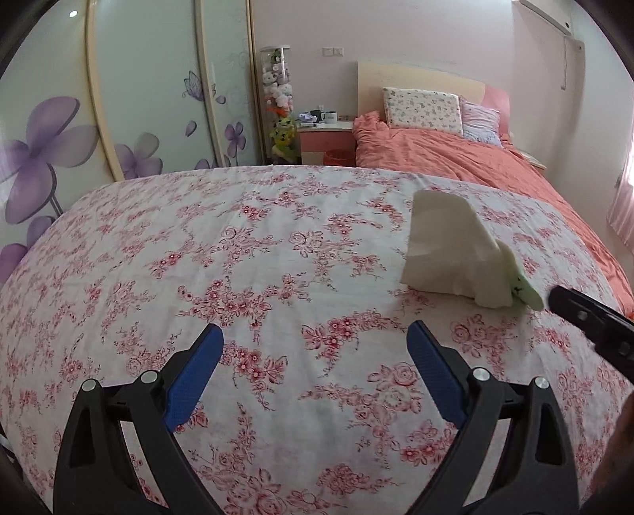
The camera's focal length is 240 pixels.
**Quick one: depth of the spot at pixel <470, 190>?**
320 millimetres

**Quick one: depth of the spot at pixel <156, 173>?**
887 millimetres

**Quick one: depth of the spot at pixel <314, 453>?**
103 millimetres

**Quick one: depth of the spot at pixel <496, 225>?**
254 millimetres

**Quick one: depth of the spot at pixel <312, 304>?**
182 millimetres

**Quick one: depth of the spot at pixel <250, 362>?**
147 millimetres

